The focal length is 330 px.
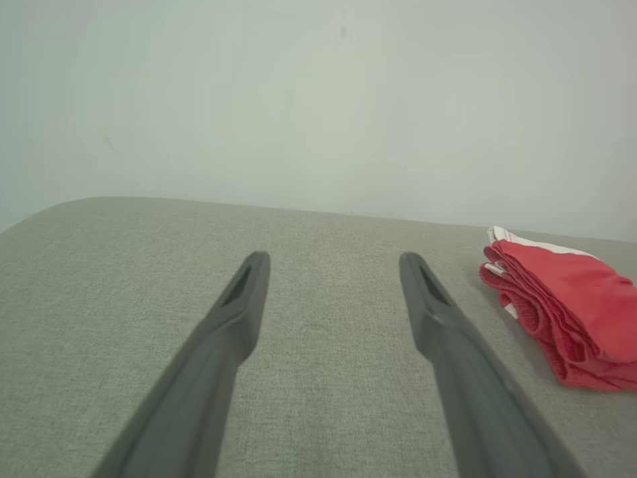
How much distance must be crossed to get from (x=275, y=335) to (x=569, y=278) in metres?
0.259

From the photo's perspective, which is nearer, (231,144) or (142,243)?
(142,243)

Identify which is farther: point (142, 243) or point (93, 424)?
point (142, 243)

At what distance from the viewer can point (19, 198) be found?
2.063ft

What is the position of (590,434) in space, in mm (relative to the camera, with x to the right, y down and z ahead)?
(187, 134, 204)

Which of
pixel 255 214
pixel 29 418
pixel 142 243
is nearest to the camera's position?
pixel 29 418

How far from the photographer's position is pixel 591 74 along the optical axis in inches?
22.09

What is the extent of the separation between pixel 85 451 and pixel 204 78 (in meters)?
0.550

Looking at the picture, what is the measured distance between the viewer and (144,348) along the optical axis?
22.8 centimetres

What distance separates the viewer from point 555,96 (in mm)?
579

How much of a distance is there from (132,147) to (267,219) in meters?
0.356

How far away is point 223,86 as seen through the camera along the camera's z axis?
55.9cm

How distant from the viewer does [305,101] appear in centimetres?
57.4

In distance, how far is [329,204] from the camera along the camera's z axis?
26.03 inches

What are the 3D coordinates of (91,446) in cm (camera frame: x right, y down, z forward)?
(-12.8, 11.7, 17.1)

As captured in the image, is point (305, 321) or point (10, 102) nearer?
point (305, 321)

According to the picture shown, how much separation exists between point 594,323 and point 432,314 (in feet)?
0.781

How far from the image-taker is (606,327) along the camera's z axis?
22.6 centimetres

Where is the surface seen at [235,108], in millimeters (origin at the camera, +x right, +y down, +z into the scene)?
(-145, -230, 575)

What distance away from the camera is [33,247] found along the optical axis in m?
0.332

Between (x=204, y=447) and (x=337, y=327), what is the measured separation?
204 mm

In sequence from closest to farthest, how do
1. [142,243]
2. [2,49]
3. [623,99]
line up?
[142,243] < [2,49] < [623,99]

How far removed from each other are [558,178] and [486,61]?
0.958ft
